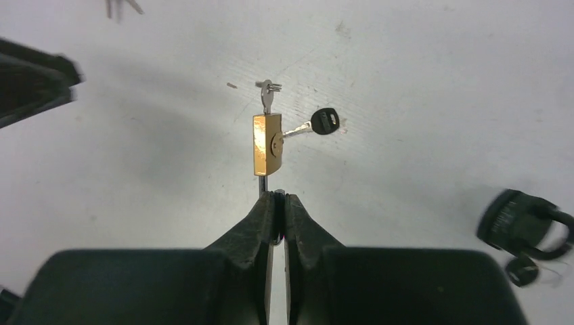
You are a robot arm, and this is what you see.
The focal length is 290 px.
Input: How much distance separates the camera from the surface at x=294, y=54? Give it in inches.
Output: 12.1
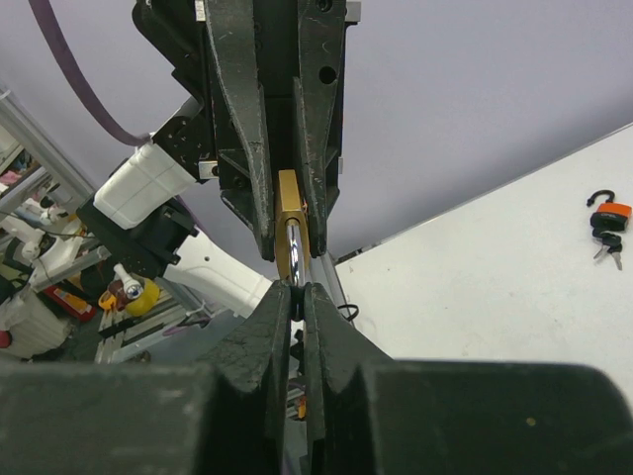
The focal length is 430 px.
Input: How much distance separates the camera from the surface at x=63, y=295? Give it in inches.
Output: 95.5
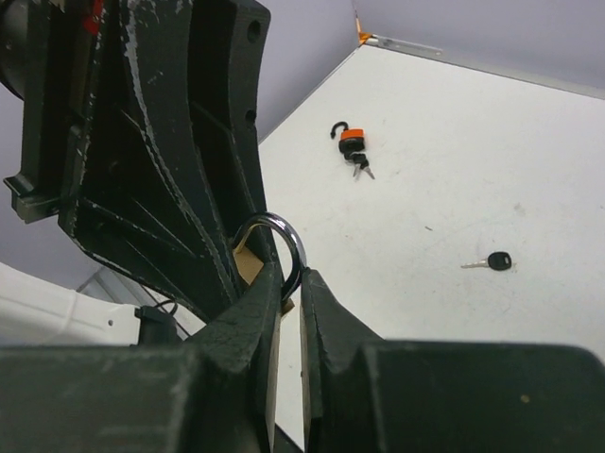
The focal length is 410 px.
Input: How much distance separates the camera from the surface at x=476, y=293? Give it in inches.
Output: 21.1
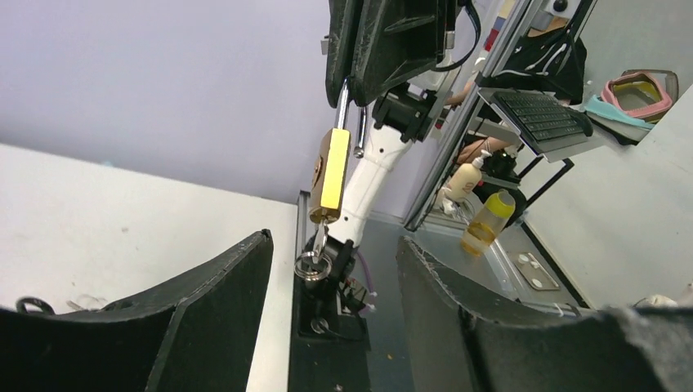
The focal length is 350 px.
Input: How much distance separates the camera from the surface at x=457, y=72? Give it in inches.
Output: 20.2
